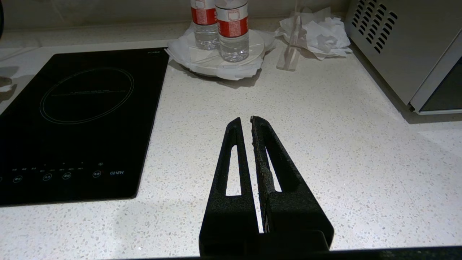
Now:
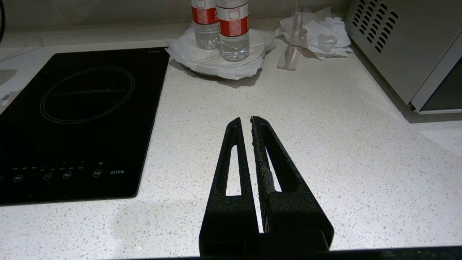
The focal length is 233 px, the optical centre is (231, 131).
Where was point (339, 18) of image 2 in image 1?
[339, 18]
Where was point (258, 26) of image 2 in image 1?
[257, 27]
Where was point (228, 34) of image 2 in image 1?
[227, 34]
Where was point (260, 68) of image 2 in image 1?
[260, 69]
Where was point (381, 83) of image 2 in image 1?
[381, 84]
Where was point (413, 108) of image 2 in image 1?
[413, 109]
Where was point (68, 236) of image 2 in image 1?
[68, 237]
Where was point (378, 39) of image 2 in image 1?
[377, 39]
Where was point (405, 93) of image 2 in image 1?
[404, 94]
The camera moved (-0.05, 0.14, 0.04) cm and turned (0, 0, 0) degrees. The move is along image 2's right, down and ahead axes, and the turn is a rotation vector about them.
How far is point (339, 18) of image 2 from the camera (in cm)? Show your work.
Match in image 1: (339, 18)
Lens distortion: small
Without the rotation = (339, 18) rotated by (0, 0, 0) degrees = (339, 18)
Shift in x = 339 − 339 = 0 px, too small to triangulate
Estimated depth ≈ 60.5 cm
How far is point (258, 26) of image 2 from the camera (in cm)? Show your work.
Match in image 1: (257, 27)
Lens distortion: small
Without the rotation = (257, 27) rotated by (0, 0, 0) degrees = (257, 27)
Shift in x = 257 − 258 = -1 px, too small to triangulate
Estimated depth ≈ 63.0 cm
